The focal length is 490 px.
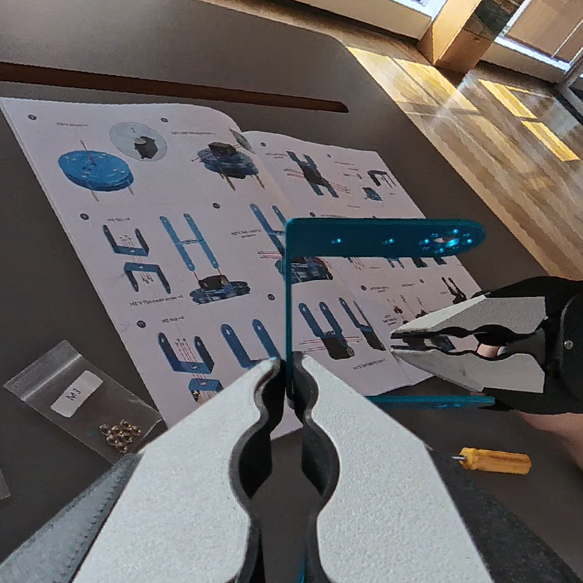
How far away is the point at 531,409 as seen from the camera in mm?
311

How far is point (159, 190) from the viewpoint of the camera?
1.219 ft

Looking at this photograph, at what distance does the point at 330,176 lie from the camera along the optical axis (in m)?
0.543

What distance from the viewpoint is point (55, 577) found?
0.209ft

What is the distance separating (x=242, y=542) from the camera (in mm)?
70

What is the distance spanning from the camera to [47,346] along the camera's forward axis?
24.9cm

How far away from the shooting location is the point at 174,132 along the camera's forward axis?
1.370 ft

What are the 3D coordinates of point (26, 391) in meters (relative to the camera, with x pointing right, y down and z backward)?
(-0.125, 0.048, -0.225)

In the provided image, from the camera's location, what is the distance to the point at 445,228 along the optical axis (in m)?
0.156

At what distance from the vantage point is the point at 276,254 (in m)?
0.380

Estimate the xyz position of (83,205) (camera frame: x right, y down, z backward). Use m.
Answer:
(-0.132, -0.050, -0.331)
